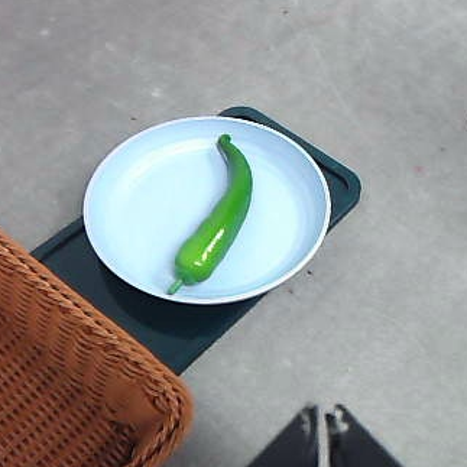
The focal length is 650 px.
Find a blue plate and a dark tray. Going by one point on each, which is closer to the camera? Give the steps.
Blue plate: at (155, 188), depth ≈ 57.8 cm
Dark tray: at (177, 330), depth ≈ 50.4 cm
Compare the depths: 50.4 < 57.8
Closer: dark tray
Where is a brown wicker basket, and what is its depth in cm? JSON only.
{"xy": [29, 415], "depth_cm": 45.0}
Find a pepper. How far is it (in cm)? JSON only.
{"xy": [200, 256], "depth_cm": 51.2}
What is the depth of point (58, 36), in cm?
68.3
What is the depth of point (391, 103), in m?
0.67
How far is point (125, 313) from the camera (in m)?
0.51
